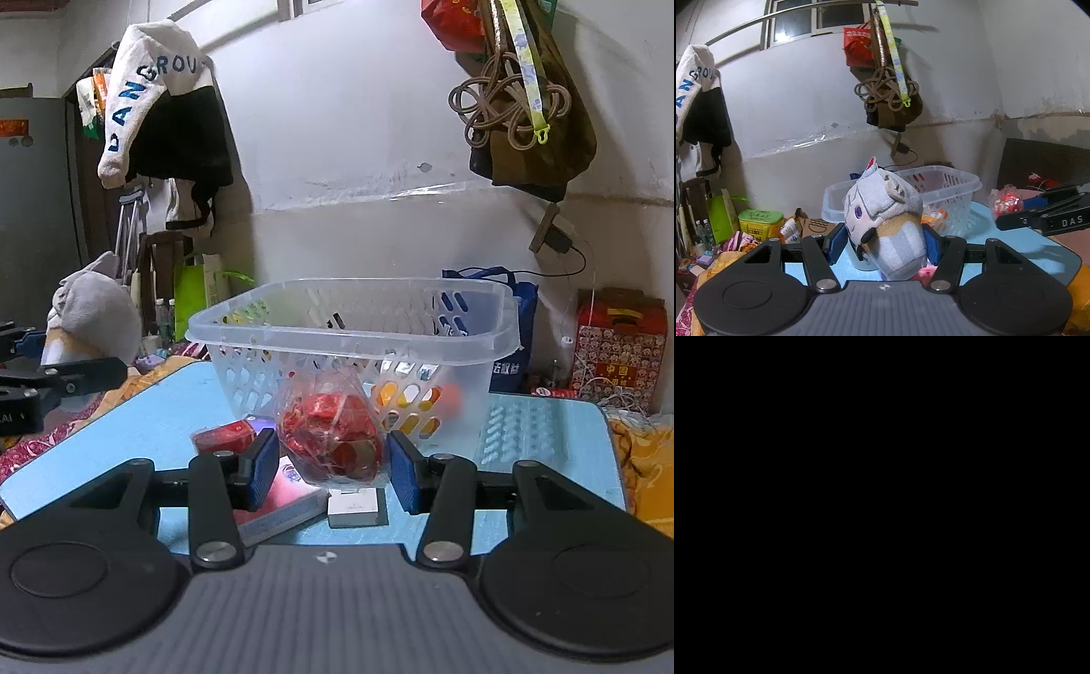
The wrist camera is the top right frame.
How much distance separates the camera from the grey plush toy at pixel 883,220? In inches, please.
5 in
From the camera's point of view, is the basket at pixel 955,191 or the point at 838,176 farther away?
the point at 838,176
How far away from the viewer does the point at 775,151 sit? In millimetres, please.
965 mm
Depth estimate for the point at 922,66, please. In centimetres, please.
100 cm
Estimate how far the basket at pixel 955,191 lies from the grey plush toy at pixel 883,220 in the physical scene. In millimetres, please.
208 mm
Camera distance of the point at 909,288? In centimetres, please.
6 cm
